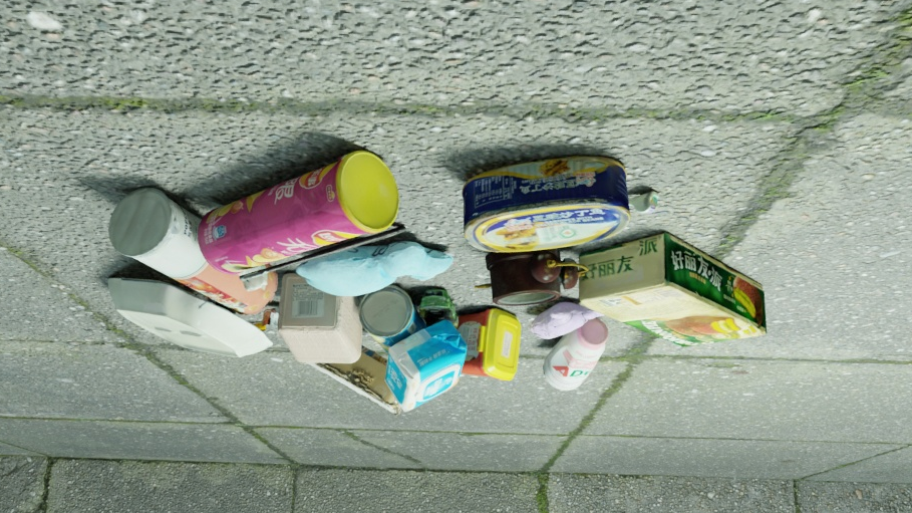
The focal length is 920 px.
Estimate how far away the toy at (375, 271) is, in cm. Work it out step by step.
Endpoints: (310, 285), (448, 252)
True size: about 15.8 cm
Size in pixels = sqrt((448 - 310)^2 + (285 - 252)^2) = 142 px
Depth = focal length * true size / size in pixels = 920 * 15.8 / 142 = 102.4 cm
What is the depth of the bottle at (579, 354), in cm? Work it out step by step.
Endpoints: (603, 321), (551, 386)
True size: about 11.9 cm
Size in pixels = sqrt((603 - 551)^2 + (386 - 321)^2) = 83 px
Depth = focal length * true size / size in pixels = 920 * 11.9 / 83 = 131.9 cm
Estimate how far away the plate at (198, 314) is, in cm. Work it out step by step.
Endpoints: (108, 280), (263, 351)
True size: about 21.0 cm
Size in pixels = sqrt((263 - 108)^2 + (351 - 280)^2) = 170 px
Depth = focal length * true size / size in pixels = 920 * 21.0 / 170 = 113.6 cm
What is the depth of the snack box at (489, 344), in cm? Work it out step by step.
Endpoints: (491, 307), (491, 377)
True size: about 9.6 cm
Size in pixels = 377 - 307 = 70 px
Depth = focal length * true size / size in pixels = 920 * 9.6 / 70 = 126.2 cm
